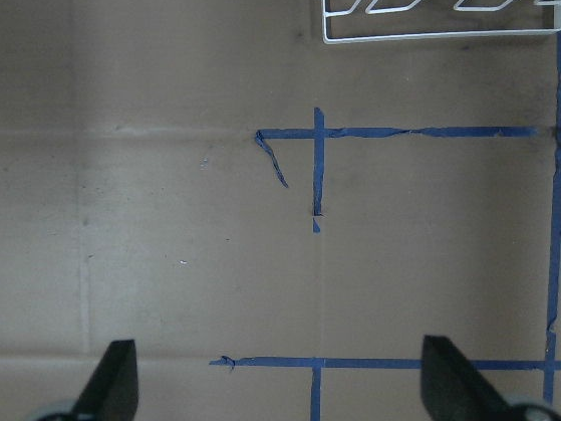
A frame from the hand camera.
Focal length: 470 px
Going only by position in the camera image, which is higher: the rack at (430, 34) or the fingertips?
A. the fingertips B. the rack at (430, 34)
B
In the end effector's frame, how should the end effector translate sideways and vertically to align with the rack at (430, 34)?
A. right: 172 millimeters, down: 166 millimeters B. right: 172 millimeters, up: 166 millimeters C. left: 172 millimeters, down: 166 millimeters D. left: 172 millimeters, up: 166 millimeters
B
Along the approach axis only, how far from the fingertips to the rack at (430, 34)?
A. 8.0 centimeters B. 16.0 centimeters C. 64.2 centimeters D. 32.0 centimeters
D
